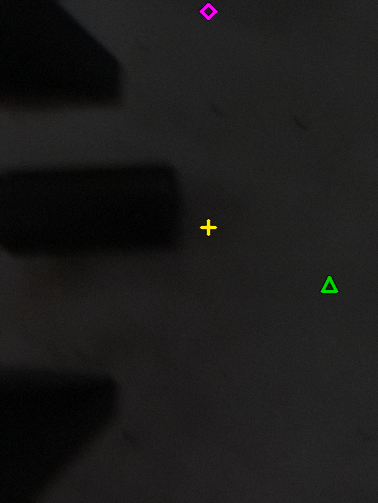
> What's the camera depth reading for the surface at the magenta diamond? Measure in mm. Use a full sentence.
In this image, the depth of the surface at the magenta diamond is roughly 184 mm.
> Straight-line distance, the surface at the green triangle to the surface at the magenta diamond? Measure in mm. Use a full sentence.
The actual distance between the surface at the green triangle and the surface at the magenta diamond is close to 66 mm.
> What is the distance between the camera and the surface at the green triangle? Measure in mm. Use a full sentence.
The distance between the lens and the surface at the green triangle is 177 mm.
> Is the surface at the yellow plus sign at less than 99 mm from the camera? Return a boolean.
False
